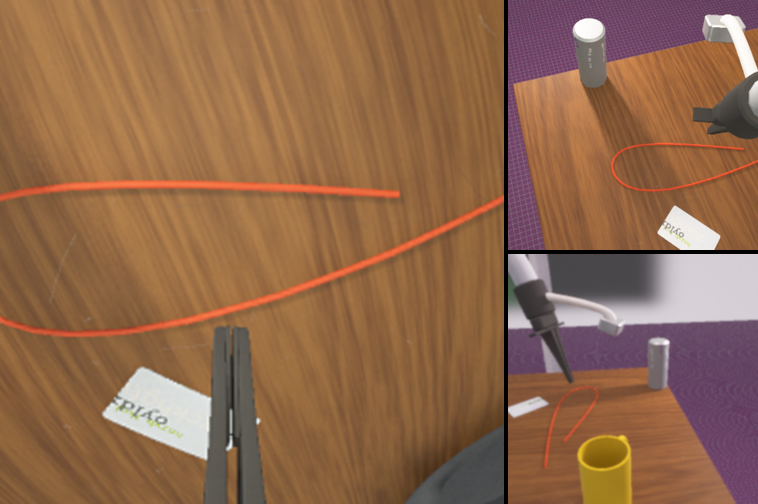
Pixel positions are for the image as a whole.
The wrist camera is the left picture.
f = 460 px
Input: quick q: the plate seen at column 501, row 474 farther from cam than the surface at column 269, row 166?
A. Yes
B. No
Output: A
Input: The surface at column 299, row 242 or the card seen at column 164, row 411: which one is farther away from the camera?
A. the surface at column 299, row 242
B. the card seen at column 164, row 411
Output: B
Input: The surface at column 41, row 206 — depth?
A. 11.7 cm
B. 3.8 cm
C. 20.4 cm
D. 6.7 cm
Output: C
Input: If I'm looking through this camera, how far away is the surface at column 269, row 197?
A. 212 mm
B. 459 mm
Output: A
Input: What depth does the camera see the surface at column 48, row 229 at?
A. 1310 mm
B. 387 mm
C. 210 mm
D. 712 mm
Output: C
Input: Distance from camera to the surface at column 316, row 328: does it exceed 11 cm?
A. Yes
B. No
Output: A
